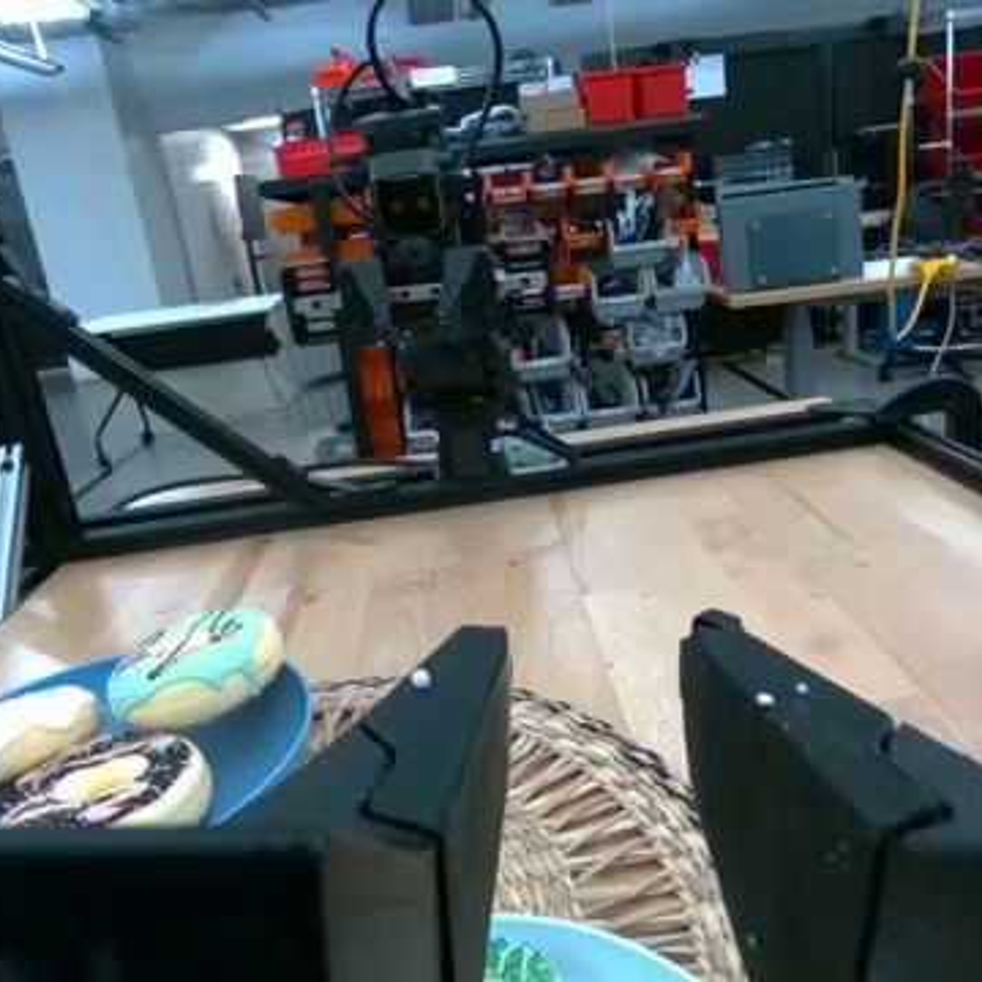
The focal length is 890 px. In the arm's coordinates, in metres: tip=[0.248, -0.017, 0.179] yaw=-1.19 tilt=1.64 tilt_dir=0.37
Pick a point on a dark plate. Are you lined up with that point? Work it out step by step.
Dark plate: pixel (274, 735)
Going straight down, the gripper lands: below the picture
Gap right in the picture ≈ -0.139 m
Gap up in the picture ≈ 0.253 m
Picture right, in the arm's axes = (cos(yaw), sin(yaw)) = (cos(-1.19), sin(-1.19)) = (0.372, -0.928)
Picture up, in the arm's axes = (-sin(yaw), cos(yaw)) = (0.928, 0.372)
Move = gap right · picture right + gap up · picture up = -0.139 · (0.372, -0.928) + 0.253 · (0.928, 0.372) = (0.183, 0.223) m
Target = tip + move = (0.248, -0.017) + (0.183, 0.223) = (0.431, 0.206) m
Distance to move = √(0.183² + 0.223²) = 0.288 m
Lined up (within 0.02 m)? 0.288 ≥ 0.02, so no
